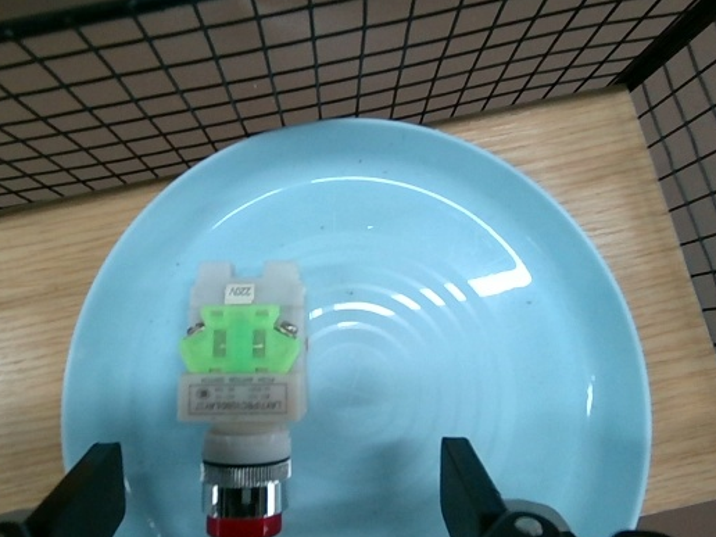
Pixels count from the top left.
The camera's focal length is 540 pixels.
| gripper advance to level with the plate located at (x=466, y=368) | 2.7 cm |
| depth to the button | 15.9 cm |
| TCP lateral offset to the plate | 6.2 cm to the right |
